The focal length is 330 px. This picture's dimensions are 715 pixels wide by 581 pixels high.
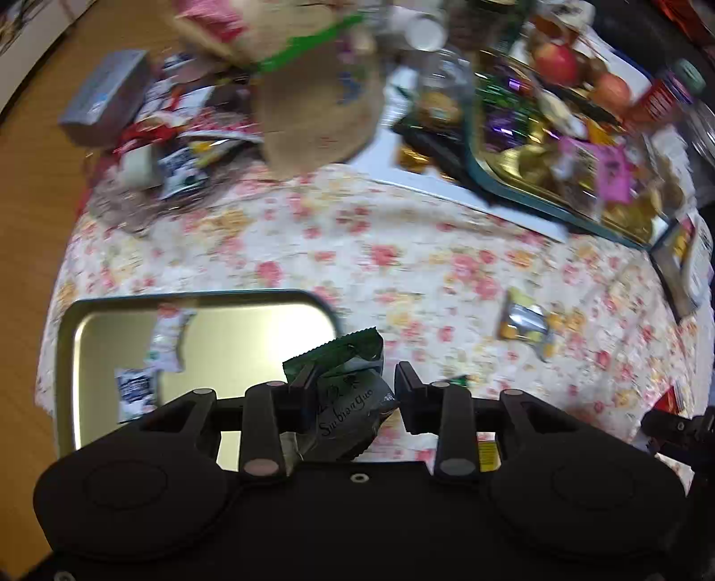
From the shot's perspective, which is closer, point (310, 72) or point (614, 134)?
point (310, 72)

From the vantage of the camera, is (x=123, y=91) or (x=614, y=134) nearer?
(x=123, y=91)

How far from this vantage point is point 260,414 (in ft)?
0.267

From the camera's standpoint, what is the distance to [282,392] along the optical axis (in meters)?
0.101

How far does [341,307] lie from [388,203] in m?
0.103

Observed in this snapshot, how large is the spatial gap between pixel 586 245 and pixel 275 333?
34.1 centimetres

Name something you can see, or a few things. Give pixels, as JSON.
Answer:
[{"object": "dark green packet", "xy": [344, 398]}, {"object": "gold tray", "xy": [67, 331]}]

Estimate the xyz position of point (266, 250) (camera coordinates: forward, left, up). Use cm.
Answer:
(29.9, 8.8, 3.7)

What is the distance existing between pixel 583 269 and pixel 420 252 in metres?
0.193

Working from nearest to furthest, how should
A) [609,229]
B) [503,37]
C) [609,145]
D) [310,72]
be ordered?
[310,72] < [609,145] < [609,229] < [503,37]

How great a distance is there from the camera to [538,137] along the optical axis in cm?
27.6

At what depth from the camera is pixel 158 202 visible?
28.6 centimetres

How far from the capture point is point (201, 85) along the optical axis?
30.0cm

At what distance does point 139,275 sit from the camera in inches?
11.31

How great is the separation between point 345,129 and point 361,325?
18.4cm

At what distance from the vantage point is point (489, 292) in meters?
0.308

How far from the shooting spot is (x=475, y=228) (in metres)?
0.309

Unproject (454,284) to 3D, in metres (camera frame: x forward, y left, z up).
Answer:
(0.308, -0.089, 0.007)
